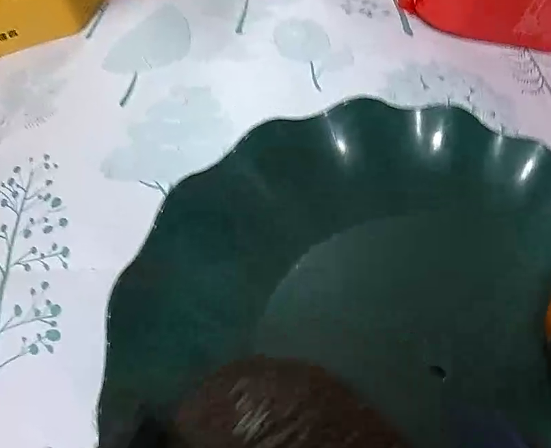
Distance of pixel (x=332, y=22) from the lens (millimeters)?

268 millimeters

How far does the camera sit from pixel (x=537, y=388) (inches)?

5.3 inches

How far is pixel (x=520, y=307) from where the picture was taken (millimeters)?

154 millimeters

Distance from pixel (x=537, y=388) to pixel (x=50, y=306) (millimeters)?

212 millimeters

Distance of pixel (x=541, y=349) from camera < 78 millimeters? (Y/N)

N

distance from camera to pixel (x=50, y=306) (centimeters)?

16.7 centimeters

